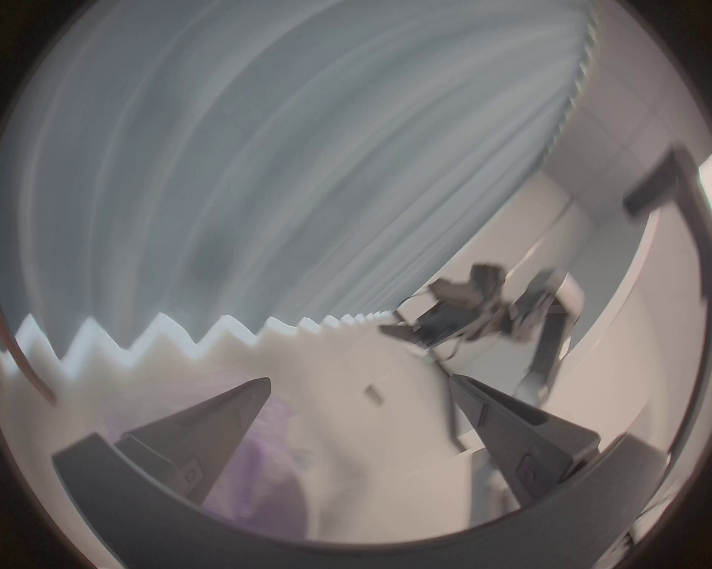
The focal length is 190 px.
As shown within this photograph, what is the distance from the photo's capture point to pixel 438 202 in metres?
0.725

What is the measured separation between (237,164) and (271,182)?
6.8 cm

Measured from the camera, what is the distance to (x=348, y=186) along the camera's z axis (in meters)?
0.447

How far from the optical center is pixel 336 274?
28.50 inches

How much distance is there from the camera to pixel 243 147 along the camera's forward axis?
0.246m

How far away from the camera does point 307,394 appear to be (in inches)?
24.84

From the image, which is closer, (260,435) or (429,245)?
(260,435)

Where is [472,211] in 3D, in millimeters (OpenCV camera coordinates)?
(801, -505, 1133)

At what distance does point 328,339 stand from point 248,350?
46.2 cm

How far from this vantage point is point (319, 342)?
91.7 centimetres

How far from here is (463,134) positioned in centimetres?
45.7

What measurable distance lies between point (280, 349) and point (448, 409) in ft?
4.630

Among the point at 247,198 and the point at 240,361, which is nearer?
the point at 247,198

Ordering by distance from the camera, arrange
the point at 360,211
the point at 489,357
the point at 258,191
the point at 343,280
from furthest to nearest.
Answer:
1. the point at 489,357
2. the point at 343,280
3. the point at 360,211
4. the point at 258,191

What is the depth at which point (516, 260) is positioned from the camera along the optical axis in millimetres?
1633

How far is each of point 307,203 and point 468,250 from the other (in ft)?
6.186

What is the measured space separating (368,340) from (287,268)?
907 millimetres

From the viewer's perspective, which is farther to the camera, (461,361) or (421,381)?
(461,361)

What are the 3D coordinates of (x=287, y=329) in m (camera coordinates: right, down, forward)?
(-0.303, 0.197, 0.823)

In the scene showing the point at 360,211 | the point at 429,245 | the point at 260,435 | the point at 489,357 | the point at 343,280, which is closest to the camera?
the point at 260,435

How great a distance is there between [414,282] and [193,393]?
157.2 cm

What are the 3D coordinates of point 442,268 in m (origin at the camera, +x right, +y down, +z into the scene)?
(0.922, -0.185, 1.919)

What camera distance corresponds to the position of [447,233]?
3.756ft
